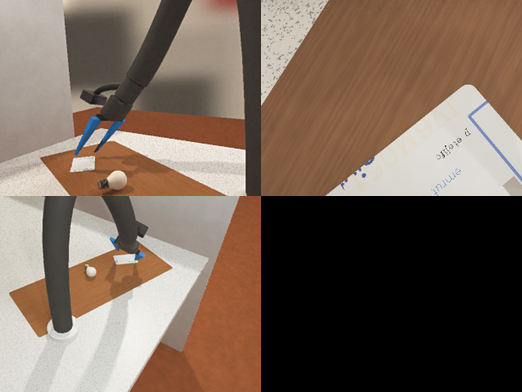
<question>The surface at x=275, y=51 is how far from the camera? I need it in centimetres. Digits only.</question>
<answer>18.3</answer>
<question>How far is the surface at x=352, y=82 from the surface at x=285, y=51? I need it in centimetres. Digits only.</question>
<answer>3.4</answer>
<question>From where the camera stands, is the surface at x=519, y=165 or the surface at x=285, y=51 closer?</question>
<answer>surface at x=519, y=165</answer>
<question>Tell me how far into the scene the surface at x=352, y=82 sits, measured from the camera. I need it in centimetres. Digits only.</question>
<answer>16.6</answer>
